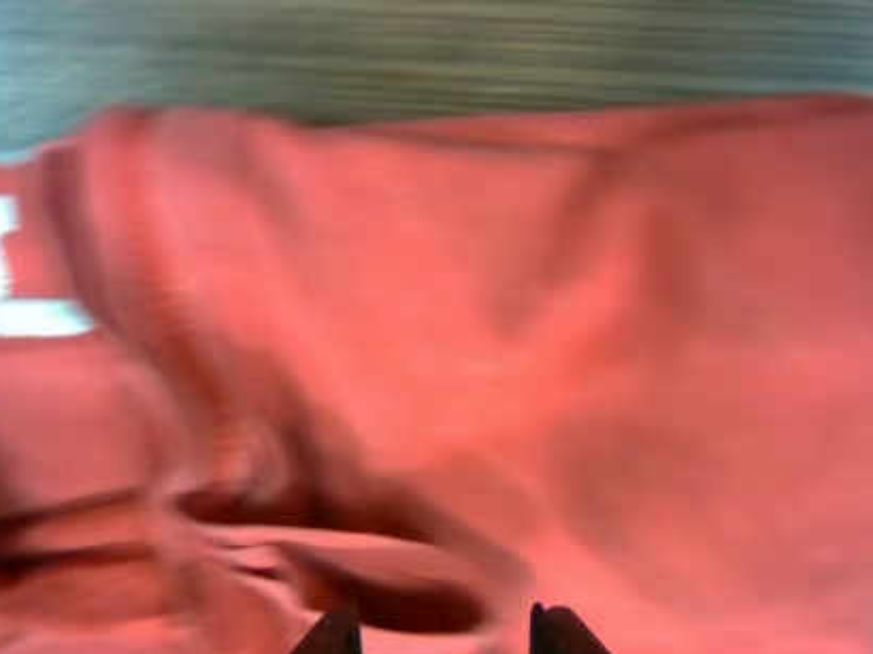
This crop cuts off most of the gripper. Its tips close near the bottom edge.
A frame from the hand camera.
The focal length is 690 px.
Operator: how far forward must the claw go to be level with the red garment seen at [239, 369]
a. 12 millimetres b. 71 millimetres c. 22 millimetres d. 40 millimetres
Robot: b.
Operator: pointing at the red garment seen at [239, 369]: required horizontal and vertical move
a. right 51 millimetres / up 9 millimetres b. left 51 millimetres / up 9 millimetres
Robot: b.
